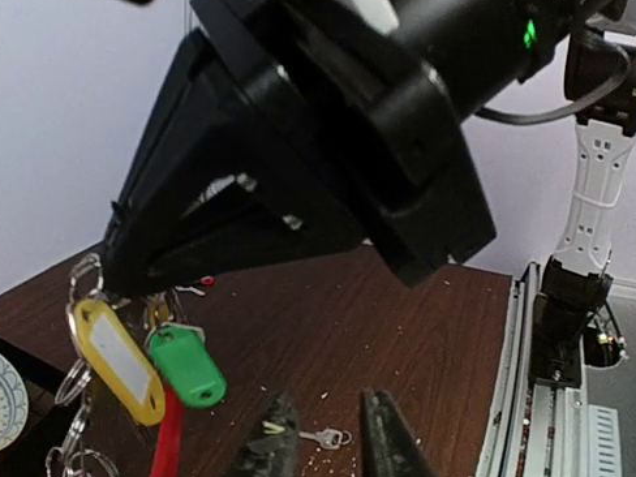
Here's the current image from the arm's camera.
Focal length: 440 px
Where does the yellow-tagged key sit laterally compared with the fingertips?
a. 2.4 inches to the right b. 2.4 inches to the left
b
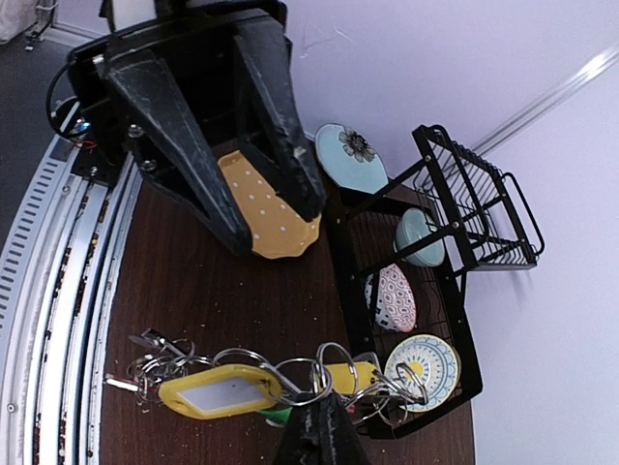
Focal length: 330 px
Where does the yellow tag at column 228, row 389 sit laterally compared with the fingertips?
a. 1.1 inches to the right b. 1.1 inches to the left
b
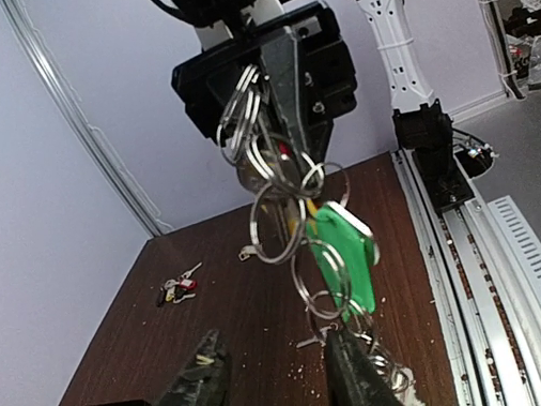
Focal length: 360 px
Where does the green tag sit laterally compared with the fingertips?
0.6 inches to the right
